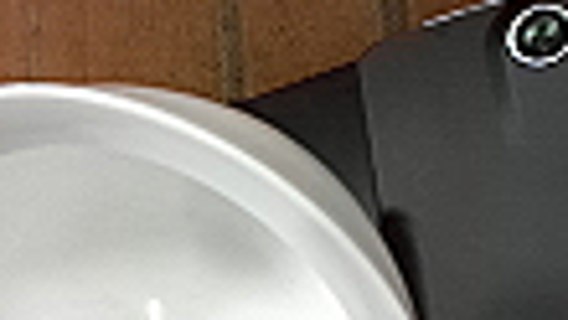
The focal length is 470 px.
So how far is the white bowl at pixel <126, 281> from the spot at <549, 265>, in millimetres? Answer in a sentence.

I get 336 millimeters.

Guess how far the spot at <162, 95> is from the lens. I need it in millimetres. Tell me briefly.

Maybe 133 millimeters.

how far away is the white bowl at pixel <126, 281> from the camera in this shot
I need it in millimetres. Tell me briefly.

Roughly 167 millimeters from the viewpoint.

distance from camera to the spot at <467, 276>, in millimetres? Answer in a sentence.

The depth is 392 millimeters.

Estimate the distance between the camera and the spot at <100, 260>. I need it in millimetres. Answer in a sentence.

Its depth is about 166 millimeters.

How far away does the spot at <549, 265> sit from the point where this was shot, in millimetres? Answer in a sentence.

Its depth is about 361 millimeters.

